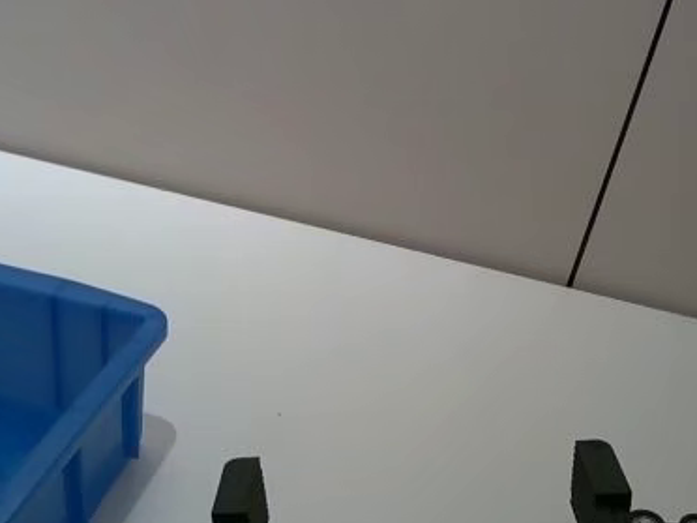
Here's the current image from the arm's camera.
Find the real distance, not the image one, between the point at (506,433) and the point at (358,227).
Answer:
0.233 m
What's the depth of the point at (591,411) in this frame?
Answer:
0.439 m
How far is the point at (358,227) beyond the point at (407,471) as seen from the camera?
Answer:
0.217 m
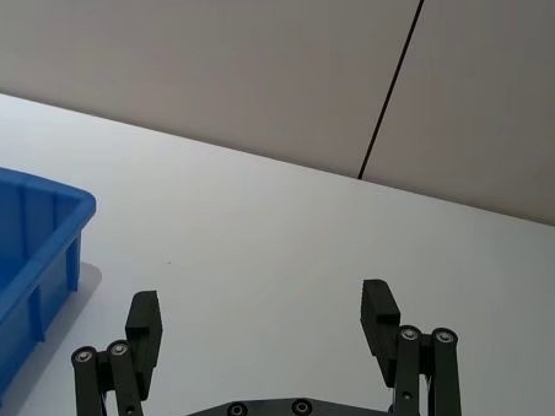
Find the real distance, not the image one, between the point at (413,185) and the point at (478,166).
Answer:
0.075 m
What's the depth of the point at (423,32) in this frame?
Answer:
0.492 m
